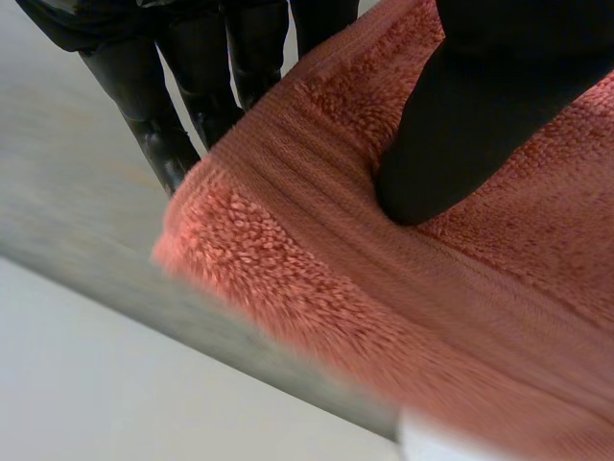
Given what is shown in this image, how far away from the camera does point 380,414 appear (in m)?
0.664

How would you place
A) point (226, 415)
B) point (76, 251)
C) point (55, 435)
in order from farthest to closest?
point (76, 251) → point (226, 415) → point (55, 435)

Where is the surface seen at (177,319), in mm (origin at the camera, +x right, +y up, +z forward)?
(-218, -142, 625)

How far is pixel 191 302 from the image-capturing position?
2.046 feet

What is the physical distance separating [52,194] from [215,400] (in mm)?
408

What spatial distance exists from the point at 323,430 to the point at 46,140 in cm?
62.1

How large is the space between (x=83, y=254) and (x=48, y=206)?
9.3cm

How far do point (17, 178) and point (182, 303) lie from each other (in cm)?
32.1

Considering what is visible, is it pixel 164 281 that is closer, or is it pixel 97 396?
pixel 97 396

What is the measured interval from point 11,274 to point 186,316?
27.9cm

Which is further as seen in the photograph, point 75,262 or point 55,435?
point 75,262

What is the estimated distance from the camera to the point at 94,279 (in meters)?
0.607

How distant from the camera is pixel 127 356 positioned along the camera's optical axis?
52.7 centimetres

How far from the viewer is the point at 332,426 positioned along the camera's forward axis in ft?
1.959

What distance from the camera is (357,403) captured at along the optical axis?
665mm

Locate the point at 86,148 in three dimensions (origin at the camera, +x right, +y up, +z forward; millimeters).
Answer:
(-347, 134, 586)

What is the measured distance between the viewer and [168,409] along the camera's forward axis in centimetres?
45.7

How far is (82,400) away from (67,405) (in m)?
0.015

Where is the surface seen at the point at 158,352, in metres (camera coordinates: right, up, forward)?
(-0.227, -0.181, 0.569)

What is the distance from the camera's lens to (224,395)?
0.546 m

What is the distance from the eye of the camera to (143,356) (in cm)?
54.3

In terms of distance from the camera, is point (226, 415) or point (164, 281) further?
point (164, 281)

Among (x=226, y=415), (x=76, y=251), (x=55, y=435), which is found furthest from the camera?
(x=76, y=251)
